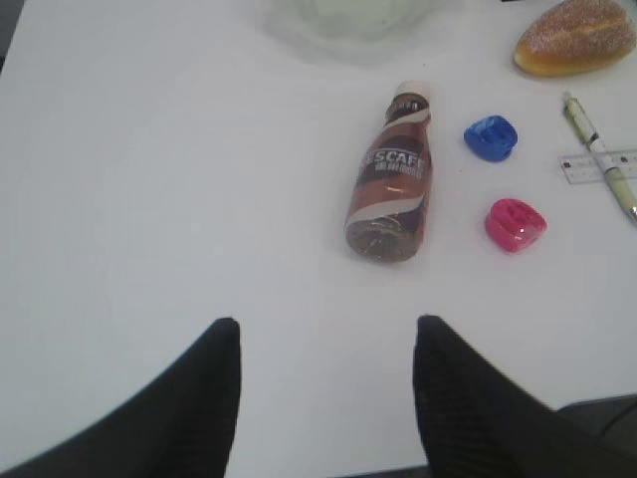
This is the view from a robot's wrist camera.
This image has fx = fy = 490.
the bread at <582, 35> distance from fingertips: 444 millimeters
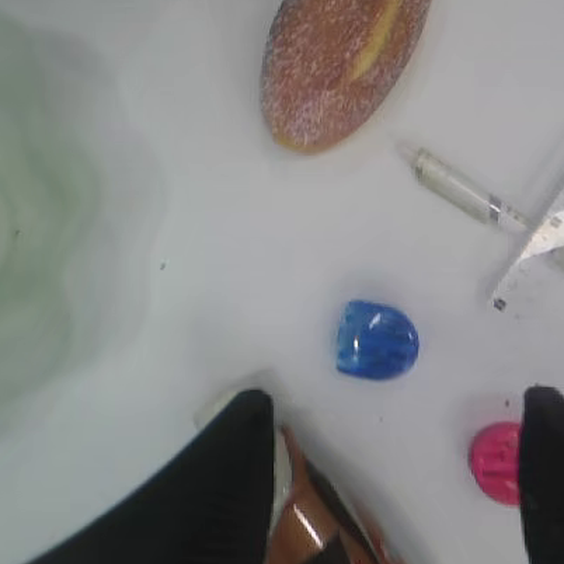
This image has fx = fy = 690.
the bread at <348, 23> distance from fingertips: 225 millimeters
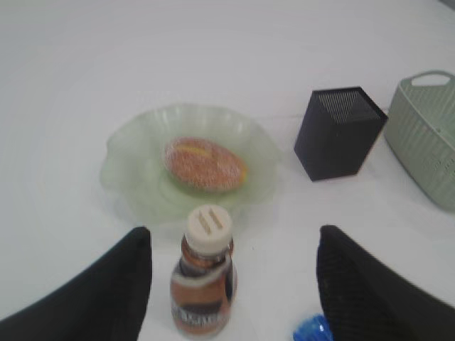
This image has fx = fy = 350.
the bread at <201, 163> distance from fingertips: 301 millimeters
